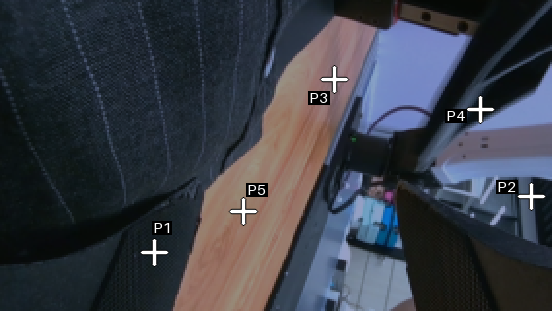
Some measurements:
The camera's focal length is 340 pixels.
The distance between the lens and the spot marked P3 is 397 mm.
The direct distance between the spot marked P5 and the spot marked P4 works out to 150 mm.
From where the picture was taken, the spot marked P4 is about 142 mm away.
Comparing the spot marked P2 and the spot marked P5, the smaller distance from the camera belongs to the spot marked P5.
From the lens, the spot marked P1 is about 109 mm away.
